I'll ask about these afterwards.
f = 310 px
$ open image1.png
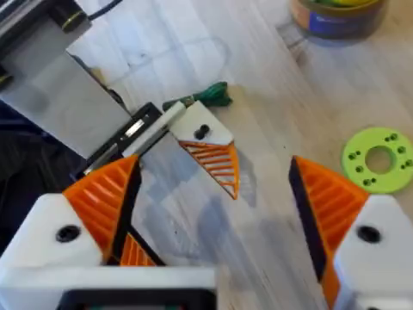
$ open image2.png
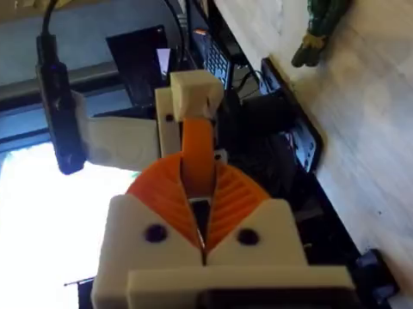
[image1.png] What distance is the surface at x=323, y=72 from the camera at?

Around 0.452m.

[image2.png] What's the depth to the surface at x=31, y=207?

Around 2.755m.

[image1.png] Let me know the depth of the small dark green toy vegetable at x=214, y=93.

Around 0.451m.

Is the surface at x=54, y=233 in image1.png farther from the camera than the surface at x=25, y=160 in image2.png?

No.

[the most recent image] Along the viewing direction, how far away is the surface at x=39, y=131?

Around 3.002m.

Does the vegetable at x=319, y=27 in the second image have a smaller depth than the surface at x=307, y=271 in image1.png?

Yes.

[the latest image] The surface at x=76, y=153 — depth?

Around 0.338m.

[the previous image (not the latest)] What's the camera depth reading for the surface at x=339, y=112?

Around 0.442m.

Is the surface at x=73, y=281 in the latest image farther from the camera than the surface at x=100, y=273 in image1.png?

Yes.

